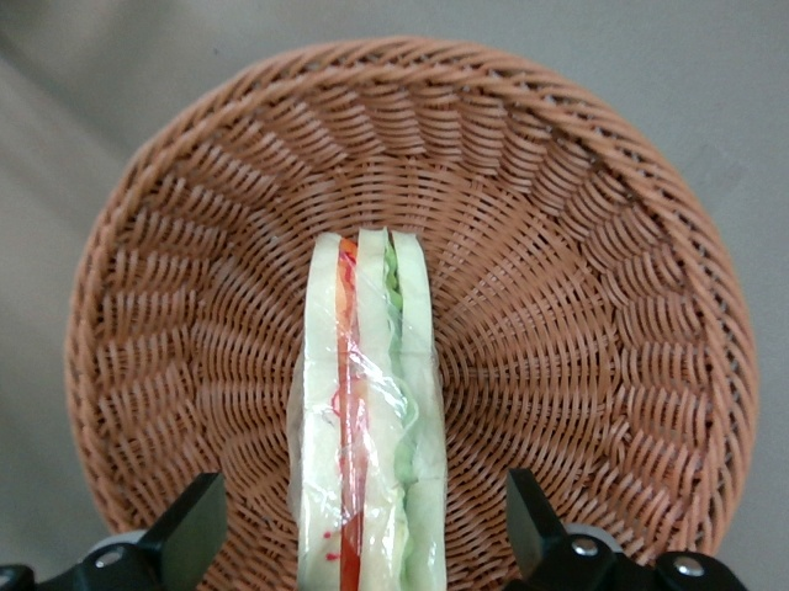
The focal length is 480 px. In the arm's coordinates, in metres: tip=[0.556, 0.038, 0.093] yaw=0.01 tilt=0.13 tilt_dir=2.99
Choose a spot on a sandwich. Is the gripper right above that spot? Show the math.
Sandwich: pixel (364, 408)
Where the gripper would land: (362, 455)
Gap right in the image ~ 0.000 m
Gap up in the image ~ 0.015 m
Image right, in the arm's axes = (cos(yaw), sin(yaw)) = (cos(0.01), sin(0.01)) = (1.000, 0.010)
Image up, in the arm's axes = (-sin(yaw), cos(yaw)) = (-0.010, 1.000)
Move = gap right * image right + gap up * image up = 0.000 * (1.000, 0.010) + 0.015 * (-0.010, 1.000) = (0.000, 0.015) m
Target = tip + move = (0.556, 0.038) + (0.000, 0.015) = (0.556, 0.053) m
Length of the move = sqrt(0.000**2 + 0.015**2) = 0.015 m
Lined up (within 0.02 m)? 0.015 < 0.02, so yes
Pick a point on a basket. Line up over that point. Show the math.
Basket: pixel (592, 283)
Where the gripper would land: (362, 455)
Gap right in the image ~ 0.096 m
Gap up in the image ~ 0.050 m
Image right, in the arm's axes = (cos(yaw), sin(yaw)) = (cos(0.01), sin(0.01)) = (1.000, 0.010)
Image up, in the arm's axes = (-sin(yaw), cos(yaw)) = (-0.010, 1.000)
Move = gap right * image right + gap up * image up = 0.096 * (1.000, 0.010) + 0.050 * (-0.010, 1.000) = (0.096, 0.051) m
Target = tip + move = (0.556, 0.038) + (0.096, 0.051) = (0.652, 0.089) m
Length of the move = sqrt(0.096**2 + 0.051**2) = 0.109 m
Lined up to begin with (within 0.02 m)? 0.109 >= 0.02, so no
